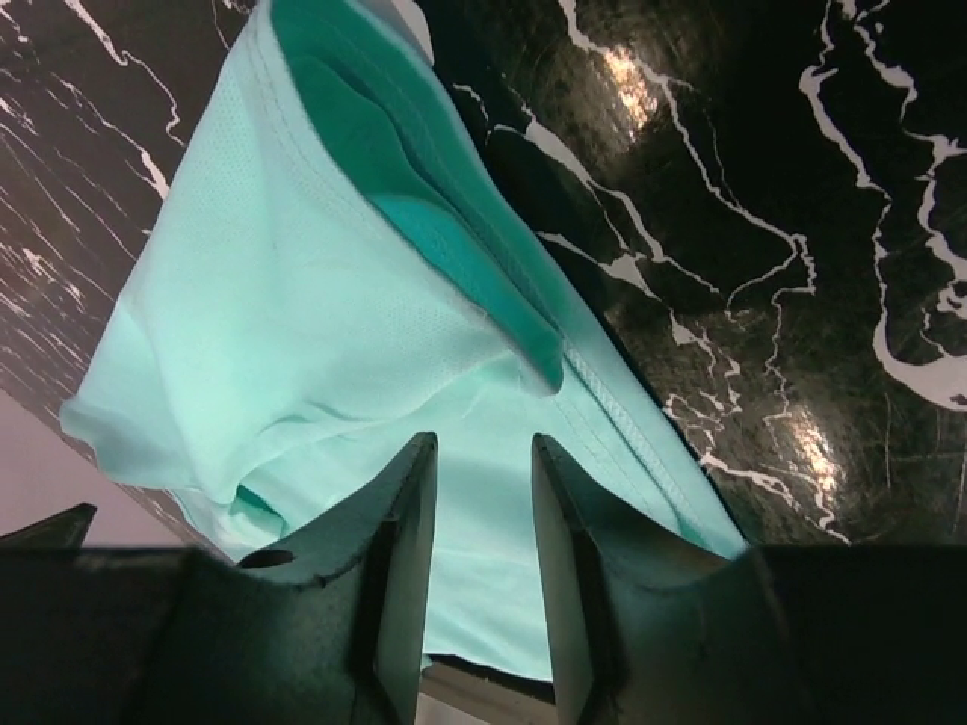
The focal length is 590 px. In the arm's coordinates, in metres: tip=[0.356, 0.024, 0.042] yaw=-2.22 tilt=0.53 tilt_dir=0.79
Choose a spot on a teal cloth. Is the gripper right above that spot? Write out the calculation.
Teal cloth: at (337, 293)
Spot straight below the gripper: (521, 392)
Offset right in the picture ≈ -0.062 m
Offset up in the picture ≈ 0.009 m
Picture right, in the arm's axes = (cos(yaw), sin(yaw)) = (cos(-2.22), sin(-2.22)) = (-0.605, -0.797)
Picture up, in the arm's axes = (-sin(yaw), cos(yaw)) = (0.797, -0.605)
Move = offset right × picture right + offset up × picture up = -0.062 × (-0.605, -0.797) + 0.009 × (0.797, -0.605) = (0.045, 0.044) m
New position = tip + move = (0.356, 0.024) + (0.045, 0.044) = (0.401, 0.068) m
Length of the move = √(0.045² + 0.044²) = 0.063 m
Lined up (within 0.02 m)? 0.063 ≥ 0.02, so no
